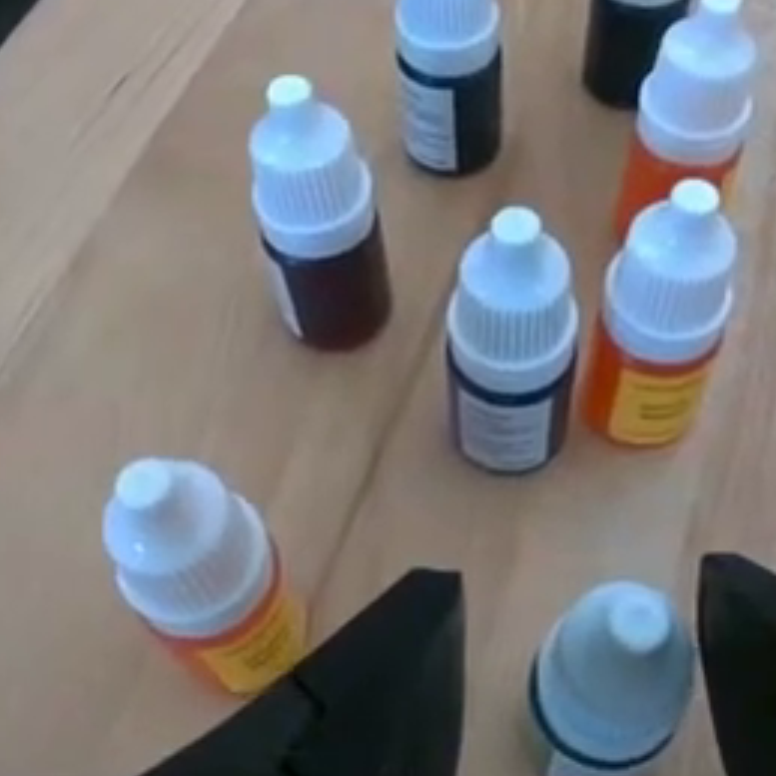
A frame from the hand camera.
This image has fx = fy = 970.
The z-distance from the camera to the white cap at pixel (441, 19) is 16 centimeters.
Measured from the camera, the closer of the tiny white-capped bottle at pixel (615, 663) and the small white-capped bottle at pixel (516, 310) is the tiny white-capped bottle.
